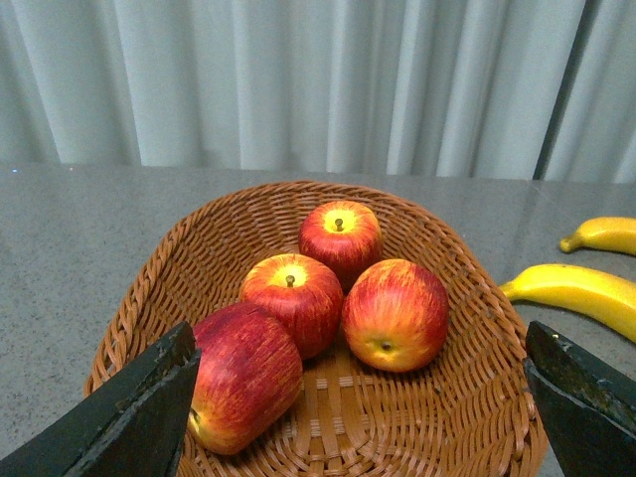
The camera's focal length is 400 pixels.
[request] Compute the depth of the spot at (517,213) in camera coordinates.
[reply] 524 millimeters
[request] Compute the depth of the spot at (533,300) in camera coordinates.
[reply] 352 millimeters
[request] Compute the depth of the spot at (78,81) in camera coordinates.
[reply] 586 millimeters
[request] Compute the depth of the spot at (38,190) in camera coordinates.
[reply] 546 millimeters
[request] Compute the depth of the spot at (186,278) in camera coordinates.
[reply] 307 millimeters
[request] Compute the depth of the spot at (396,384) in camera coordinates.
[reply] 257 millimeters
